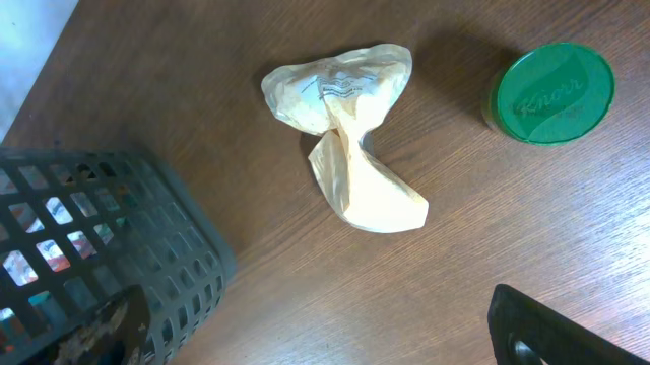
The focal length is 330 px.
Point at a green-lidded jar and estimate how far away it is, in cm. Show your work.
Pixel: (546, 102)
Opposite edges: (523, 57), (578, 137)
Span in pixels = sqrt((578 - 523)^2 + (137 - 57)^2) = 97 px
Physical span: about 6.4 cm
Depth = focal length * physical span / span in pixels = 330 * 6.4 / 97 = 21.8 cm
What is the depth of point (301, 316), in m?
0.414
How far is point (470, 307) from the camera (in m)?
0.344
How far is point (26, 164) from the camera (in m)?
0.277
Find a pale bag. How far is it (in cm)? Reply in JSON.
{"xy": [330, 95], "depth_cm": 27.0}
